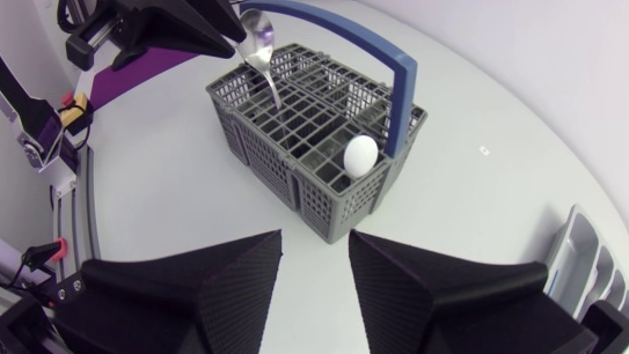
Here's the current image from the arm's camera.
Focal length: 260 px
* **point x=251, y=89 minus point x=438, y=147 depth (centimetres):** -10
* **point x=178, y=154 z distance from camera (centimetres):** 38
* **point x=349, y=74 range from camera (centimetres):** 30
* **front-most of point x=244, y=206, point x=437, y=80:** point x=244, y=206
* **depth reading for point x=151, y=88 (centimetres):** 49
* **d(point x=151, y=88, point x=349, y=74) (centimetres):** 47
